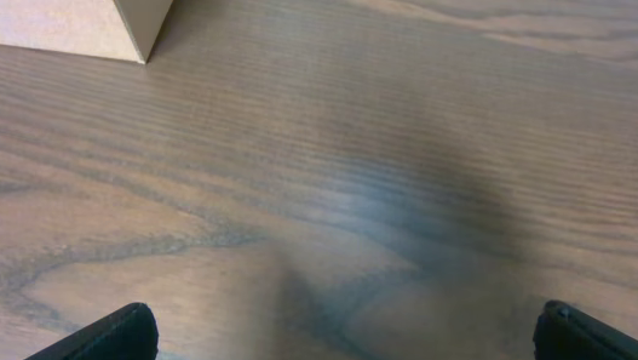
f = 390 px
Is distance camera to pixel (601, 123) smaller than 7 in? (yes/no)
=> no
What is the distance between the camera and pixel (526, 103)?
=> 9.5 in
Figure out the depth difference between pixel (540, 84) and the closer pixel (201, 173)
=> 1.8 in
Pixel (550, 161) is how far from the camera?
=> 8.7 in
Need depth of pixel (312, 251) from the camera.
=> 7.5 in
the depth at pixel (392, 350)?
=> 6.7 in
